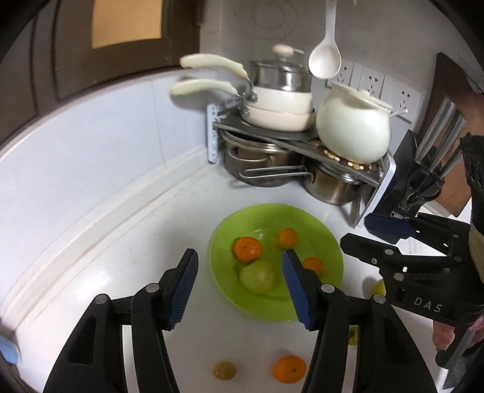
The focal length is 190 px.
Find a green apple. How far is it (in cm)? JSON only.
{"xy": [258, 276], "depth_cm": 22.5}
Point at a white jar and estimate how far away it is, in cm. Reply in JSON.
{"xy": [352, 133], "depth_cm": 24.5}
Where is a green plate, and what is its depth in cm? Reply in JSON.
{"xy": [302, 217], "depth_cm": 34.4}
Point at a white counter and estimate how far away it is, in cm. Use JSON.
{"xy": [151, 241], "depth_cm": 30.4}
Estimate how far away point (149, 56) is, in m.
0.266
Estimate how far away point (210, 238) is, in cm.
32.1
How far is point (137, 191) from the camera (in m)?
0.336
